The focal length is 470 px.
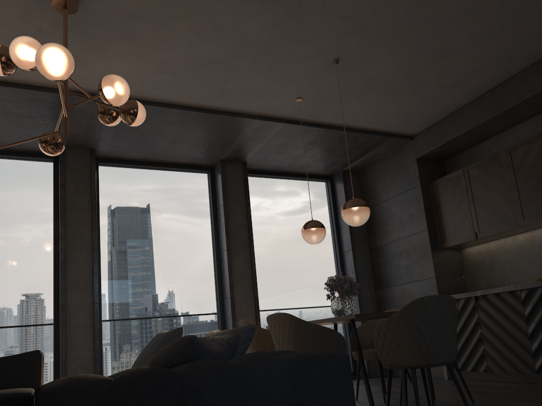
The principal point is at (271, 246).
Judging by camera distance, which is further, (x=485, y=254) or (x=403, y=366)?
(x=485, y=254)

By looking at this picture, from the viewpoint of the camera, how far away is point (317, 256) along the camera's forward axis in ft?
22.3

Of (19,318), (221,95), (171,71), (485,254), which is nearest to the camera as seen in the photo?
(171,71)

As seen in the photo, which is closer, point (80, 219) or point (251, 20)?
point (251, 20)

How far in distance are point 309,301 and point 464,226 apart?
2284mm

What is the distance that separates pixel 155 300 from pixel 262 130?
7.84ft

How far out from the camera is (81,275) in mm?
5112

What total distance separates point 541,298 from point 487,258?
1.26 metres

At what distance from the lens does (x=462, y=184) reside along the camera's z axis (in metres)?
5.52

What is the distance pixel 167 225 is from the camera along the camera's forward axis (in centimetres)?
593

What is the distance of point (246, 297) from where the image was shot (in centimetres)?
589

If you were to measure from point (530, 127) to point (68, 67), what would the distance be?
15.6ft

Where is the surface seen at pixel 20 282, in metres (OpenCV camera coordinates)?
(-2.72, 0.39, 5.09)

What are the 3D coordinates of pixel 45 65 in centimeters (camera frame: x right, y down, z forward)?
(-115, -92, 238)

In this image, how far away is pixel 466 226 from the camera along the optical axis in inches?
216

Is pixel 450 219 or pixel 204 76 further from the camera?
pixel 450 219

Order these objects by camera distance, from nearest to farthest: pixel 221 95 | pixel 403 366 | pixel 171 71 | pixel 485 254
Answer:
pixel 403 366 → pixel 171 71 → pixel 221 95 → pixel 485 254

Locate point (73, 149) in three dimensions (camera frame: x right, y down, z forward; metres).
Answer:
(-2.26, -1.11, 5.37)

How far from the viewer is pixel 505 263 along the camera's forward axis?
5403 millimetres

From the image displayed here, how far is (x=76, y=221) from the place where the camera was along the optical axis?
5209mm

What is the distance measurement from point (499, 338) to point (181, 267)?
3.70m

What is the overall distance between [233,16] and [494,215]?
3.47 metres

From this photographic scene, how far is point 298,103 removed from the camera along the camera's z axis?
194 inches
